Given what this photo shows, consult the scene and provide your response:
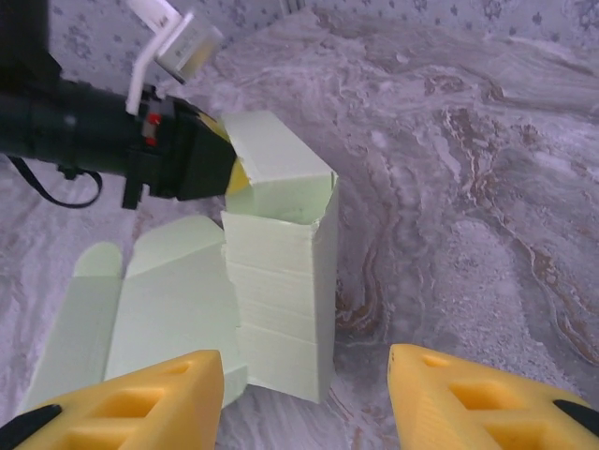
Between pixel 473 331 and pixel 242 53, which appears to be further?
pixel 242 53

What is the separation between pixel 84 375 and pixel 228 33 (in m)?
0.67

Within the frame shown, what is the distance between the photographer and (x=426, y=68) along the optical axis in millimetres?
457

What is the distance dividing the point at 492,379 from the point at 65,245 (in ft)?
1.40

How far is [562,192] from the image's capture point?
0.28 m

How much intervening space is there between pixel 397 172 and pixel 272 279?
0.765ft

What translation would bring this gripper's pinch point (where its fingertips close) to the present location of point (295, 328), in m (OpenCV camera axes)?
(-0.003, 0.006, 0.055)

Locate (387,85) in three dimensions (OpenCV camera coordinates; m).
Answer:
(0.107, -0.173, 0.452)

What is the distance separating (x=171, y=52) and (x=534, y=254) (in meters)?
0.28

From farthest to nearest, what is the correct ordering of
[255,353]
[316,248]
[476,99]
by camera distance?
[476,99] > [255,353] > [316,248]

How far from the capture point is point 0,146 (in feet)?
0.71

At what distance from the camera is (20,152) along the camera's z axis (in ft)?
0.72

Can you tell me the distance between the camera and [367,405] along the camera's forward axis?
0.21 m

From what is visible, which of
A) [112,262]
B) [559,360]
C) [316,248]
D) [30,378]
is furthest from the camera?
[112,262]

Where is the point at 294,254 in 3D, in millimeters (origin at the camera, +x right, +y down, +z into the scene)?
(-2, 11, 133)

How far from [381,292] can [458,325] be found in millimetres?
54

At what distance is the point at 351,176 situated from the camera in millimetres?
352

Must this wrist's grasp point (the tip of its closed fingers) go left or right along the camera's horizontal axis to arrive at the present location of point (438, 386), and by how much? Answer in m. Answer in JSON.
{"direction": "right", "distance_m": 0.025}

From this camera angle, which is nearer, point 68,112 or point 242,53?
point 68,112

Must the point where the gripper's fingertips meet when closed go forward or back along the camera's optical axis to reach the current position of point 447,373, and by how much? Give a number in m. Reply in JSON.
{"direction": "back", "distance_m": 0.020}

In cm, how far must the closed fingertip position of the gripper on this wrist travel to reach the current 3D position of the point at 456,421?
4.3

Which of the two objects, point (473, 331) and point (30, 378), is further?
point (30, 378)

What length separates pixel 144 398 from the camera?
0.07m

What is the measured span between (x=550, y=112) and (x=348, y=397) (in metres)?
0.32

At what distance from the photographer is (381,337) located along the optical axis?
0.24 meters

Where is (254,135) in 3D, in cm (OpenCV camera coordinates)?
(-2.8, -5.4, 21.8)

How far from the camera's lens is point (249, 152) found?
0.626 ft
